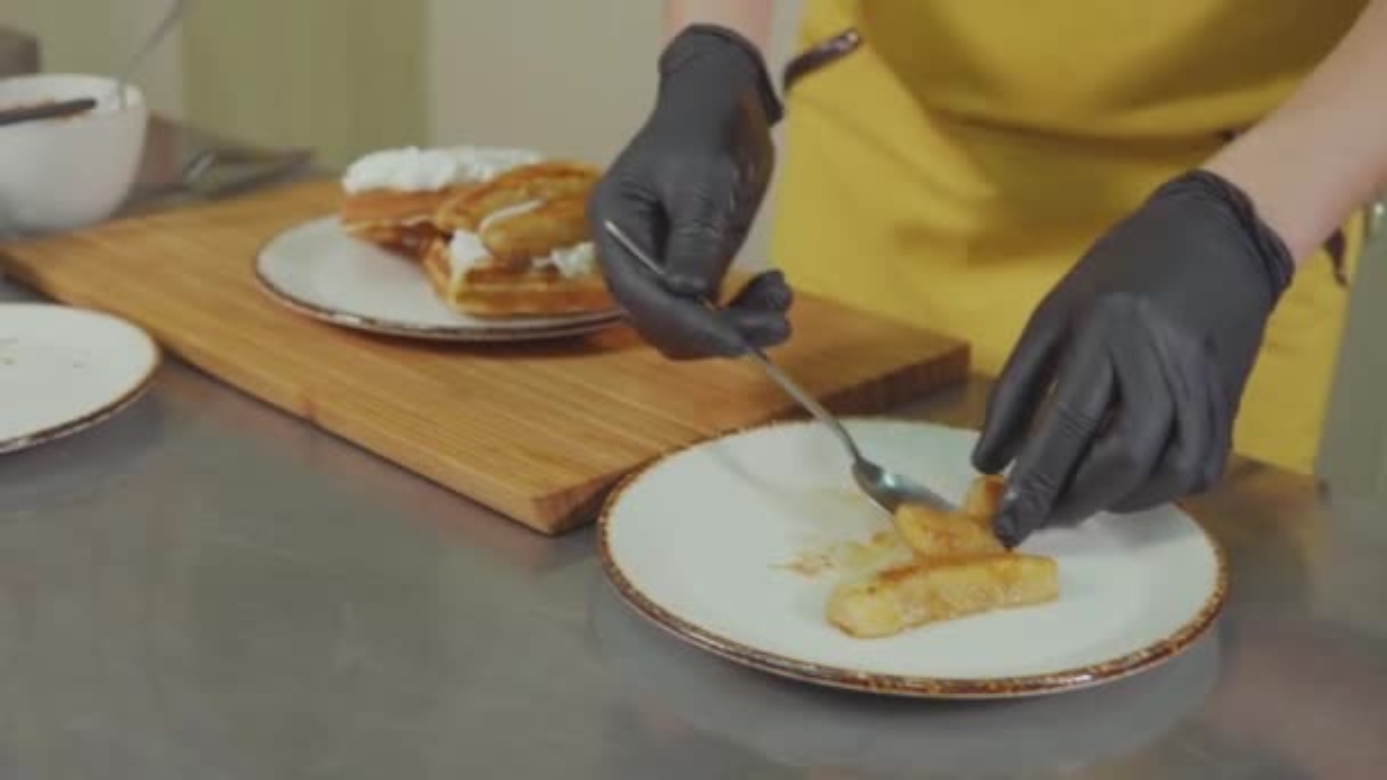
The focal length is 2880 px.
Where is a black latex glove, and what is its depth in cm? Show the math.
Position in the image: (1134, 363)
Opposite edges: (1011, 541), (1244, 199)
Span in the image = √((1244 - 1011)² + (541 - 199)²) = 414 px
Physical span ≈ 17.3 cm
Depth = focal length × physical span / span in the image = 2880 × 17.3 / 414 = 120.3 cm
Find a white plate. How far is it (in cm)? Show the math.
Position in the image: (810, 502)
Opposite edges: (601, 525), (1212, 616)
Span in the image = √((1212 - 601)² + (616 - 525)²) = 618 px
Physical span ≈ 25.3 cm
Depth = focal length × physical span / span in the image = 2880 × 25.3 / 618 = 117.9 cm
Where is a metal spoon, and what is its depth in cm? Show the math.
Position in the image: (865, 468)
Opposite edges: (605, 222), (952, 509)
Span in the image = √((952 - 605)² + (509 - 222)²) = 450 px
Physical span ≈ 19.6 cm
Depth = focal length × physical span / span in the image = 2880 × 19.6 / 450 = 125.4 cm
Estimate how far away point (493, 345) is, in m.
1.473
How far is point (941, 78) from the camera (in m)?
1.621
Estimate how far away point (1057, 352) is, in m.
1.222
